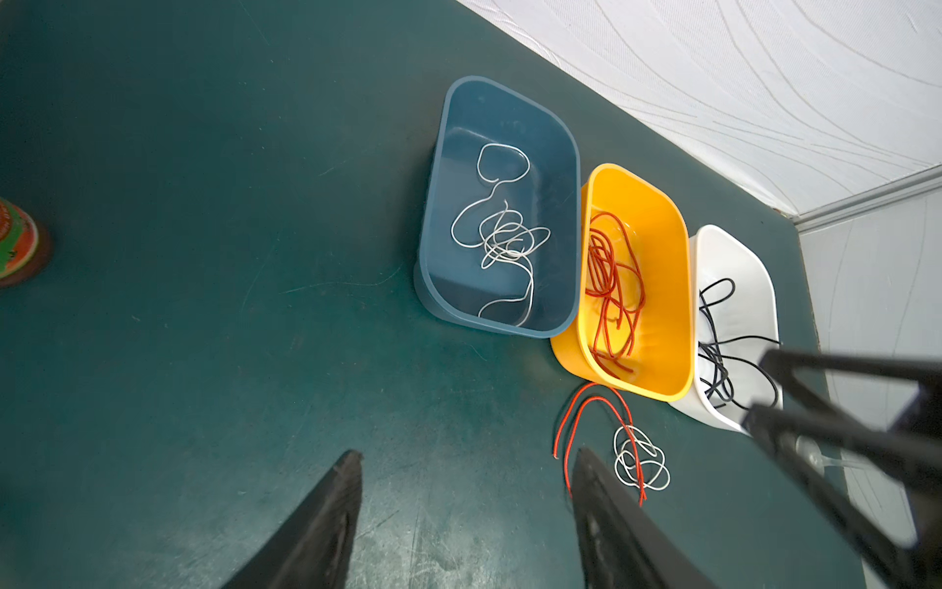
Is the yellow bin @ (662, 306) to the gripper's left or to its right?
right
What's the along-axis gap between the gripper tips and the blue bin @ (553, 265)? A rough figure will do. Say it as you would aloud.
twenty-seven centimetres
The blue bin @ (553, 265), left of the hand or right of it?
right
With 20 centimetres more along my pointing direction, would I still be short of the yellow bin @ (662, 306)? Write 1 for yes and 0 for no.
1
